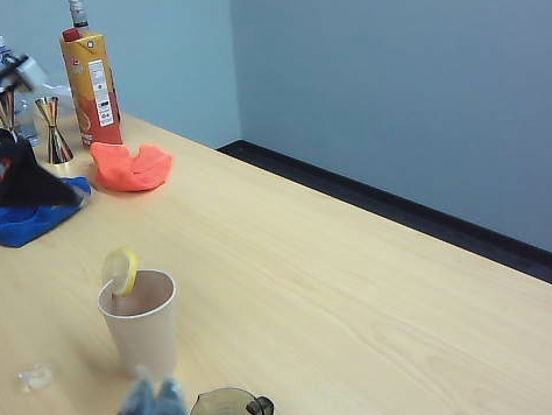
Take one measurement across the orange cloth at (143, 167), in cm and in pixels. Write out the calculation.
Physical span ≈ 13.6 cm
Edge pixels: (95, 166), (171, 168)
Span in pixels = √((171 − 95)² + (168 − 166)²) = 76 px
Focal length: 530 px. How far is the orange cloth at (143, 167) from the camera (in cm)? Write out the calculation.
Distance = focal length × physical span ÷ span in pixels = 530 × 13.6 ÷ 76 = 94.8 cm
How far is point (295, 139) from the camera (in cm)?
262.0
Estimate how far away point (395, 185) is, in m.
2.217
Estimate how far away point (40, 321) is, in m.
0.635
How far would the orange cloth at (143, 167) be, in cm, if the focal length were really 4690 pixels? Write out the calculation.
Distance = focal length × physical span ÷ span in pixels = 4690 × 13.6 ÷ 76 = 839.3 cm
